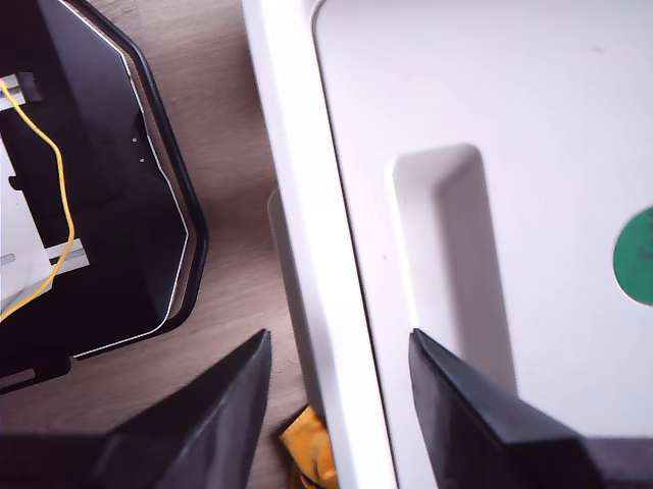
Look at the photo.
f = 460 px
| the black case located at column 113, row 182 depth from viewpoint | 69.0 cm. |
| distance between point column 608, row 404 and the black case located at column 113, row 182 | 68.6 cm. |
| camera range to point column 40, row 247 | 68.0 cm. |
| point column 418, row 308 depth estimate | 16.7 cm. |
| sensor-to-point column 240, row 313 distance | 84.1 cm. |
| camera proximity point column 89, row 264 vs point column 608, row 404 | Point column 608, row 404. |
